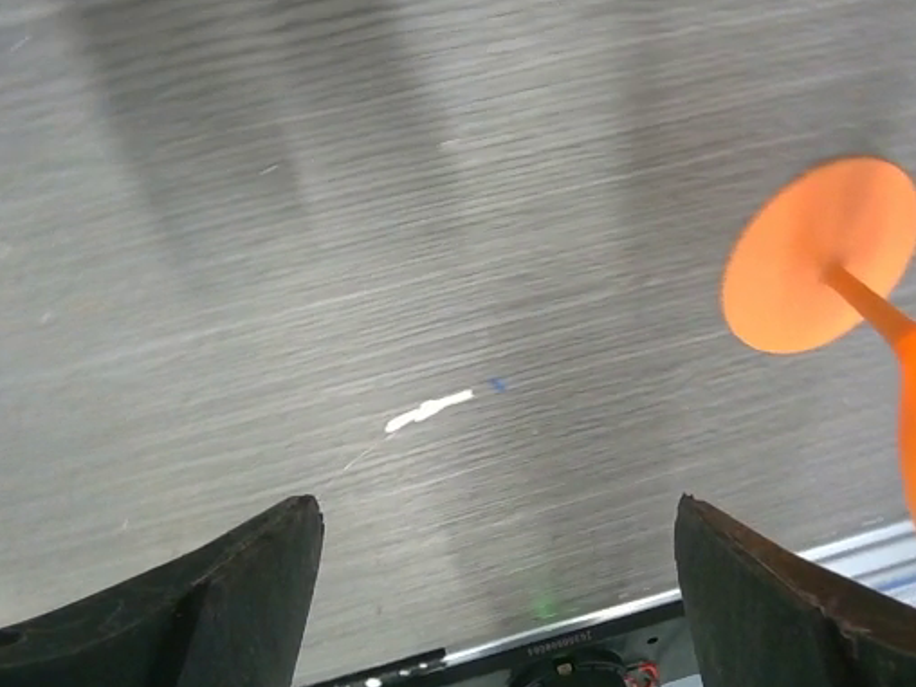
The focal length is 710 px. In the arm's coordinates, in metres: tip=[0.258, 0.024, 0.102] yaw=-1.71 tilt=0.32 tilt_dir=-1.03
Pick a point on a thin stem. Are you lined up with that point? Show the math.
Thin stem: pixel (882, 314)
Going straight down, the gripper lands at: (423, 306)
Gap right in the image: about 0.136 m
Gap up in the image: about -0.001 m
Image right, in the arm's axes = (cos(yaw), sin(yaw)) = (cos(-1.71), sin(-1.71)) = (-0.139, -0.990)
Image up, in the arm's axes = (-sin(yaw), cos(yaw)) = (0.990, -0.139)
Move = gap right * image right + gap up * image up = 0.136 * (-0.139, -0.990) + (-0.001) * (0.990, -0.139) = (-0.020, -0.135) m
New position = tip + move = (0.258, 0.024) + (-0.020, -0.135) = (0.238, -0.111) m
Length of the move = sqrt((-0.020)^2 + (-0.135)^2) = 0.136 m
Lined up (within 0.02 m)? 0.136 >= 0.02, so no
